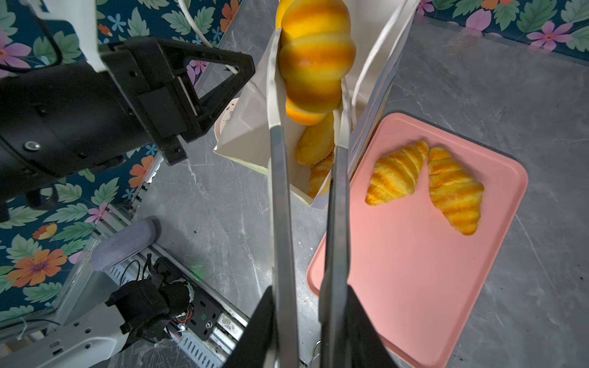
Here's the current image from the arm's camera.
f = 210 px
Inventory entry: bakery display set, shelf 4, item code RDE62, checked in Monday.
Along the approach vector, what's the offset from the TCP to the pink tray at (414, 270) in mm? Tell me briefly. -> Roughly 203 mm ahead of the tips.
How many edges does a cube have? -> Twelve
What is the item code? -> The item code is RDE62.
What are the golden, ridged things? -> Croissants
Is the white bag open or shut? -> Open
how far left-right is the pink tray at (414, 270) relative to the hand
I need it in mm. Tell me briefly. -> About 197 mm right.
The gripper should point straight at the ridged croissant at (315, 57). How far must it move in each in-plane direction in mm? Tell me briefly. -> It needs 6 mm right and 91 mm up.
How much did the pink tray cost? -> Can't tell from the photo
